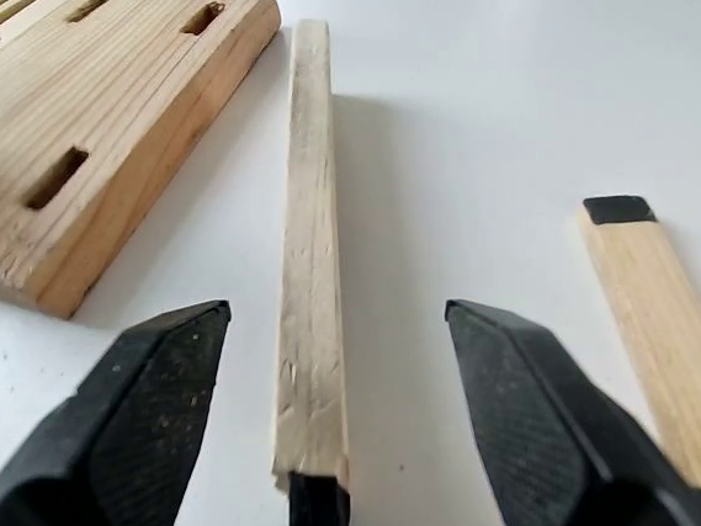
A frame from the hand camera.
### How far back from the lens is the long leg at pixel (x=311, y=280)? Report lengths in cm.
10.7 cm

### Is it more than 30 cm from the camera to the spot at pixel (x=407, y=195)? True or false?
false

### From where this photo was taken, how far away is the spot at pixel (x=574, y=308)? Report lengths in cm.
13.2 cm

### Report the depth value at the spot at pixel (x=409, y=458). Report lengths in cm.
10.8 cm

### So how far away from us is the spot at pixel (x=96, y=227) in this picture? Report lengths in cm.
13.9 cm

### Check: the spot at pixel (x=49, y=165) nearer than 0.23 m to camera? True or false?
true

